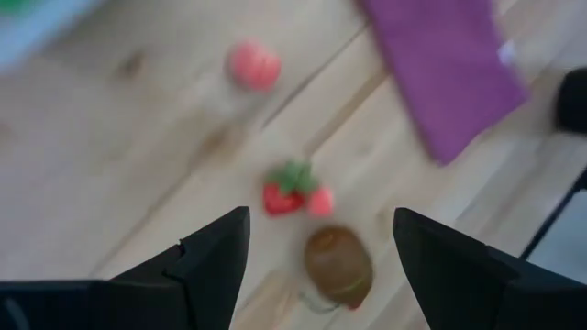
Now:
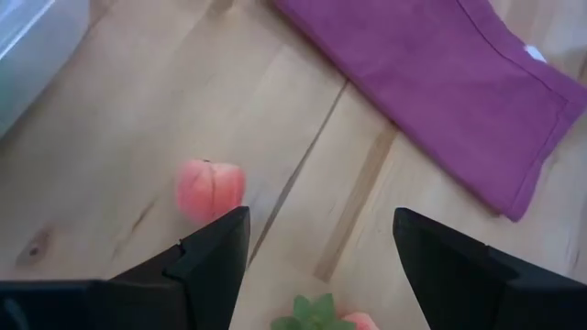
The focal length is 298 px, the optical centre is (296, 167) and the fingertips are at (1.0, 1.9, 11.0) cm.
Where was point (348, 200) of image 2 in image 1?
[338, 112]
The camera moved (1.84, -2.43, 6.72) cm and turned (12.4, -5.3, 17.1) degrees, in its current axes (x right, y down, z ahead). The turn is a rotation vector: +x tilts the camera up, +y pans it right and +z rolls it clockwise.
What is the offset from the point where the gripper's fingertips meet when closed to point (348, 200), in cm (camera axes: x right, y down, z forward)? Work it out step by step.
In image 1: (338, 112)
Lens distortion: small
Corrected for the turn = (338, 112) rotated by (-12.4, 5.3, -17.1) degrees = (357, 162)
Parallax in y = 162 - 200 = -38 px
Pixels from centre = 162 - 167 = -5 px
Depth = (focal length * move down - pixels from centre * move ahead) / parallax = (298 * (-2.43) - (-5) * 6.72) / (-38) = (-724.14 - (-33.6)) / (-38) = -690.54 / (-38) = 18.2 cm
Right of the camera = (x - centre x) * depth / focal length = (348 - 296) * 18.2 / 298 = 3.2 cm
Down from the camera = (y - centre y) * depth / focal length = (200 - 167) * 18.2 / 298 = 2.0 cm
From the fingertips = (right, down, depth) - fingertips = (3.2, 2.0, 18.2) - (1.0, 1.9, 11.0) = (2.2, 0.1, 7.2) cm
Would closing now pinch that exact spot? no
